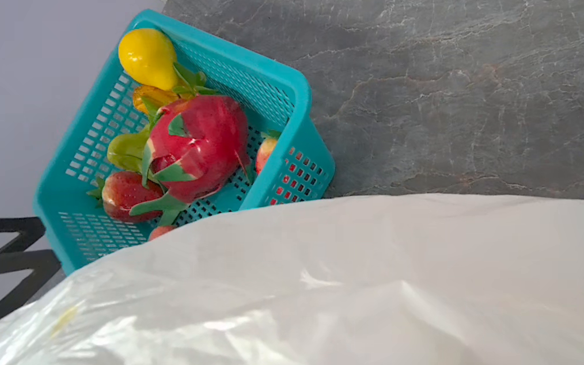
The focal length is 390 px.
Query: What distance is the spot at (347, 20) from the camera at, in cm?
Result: About 46.9 cm.
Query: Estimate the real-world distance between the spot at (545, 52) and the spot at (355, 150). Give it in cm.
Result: About 18.9 cm.
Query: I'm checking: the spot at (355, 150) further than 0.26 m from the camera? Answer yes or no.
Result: Yes.
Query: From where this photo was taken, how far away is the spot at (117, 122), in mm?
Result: About 571 mm.
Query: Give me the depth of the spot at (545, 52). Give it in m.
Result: About 0.300 m.
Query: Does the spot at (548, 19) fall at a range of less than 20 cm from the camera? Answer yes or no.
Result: No.
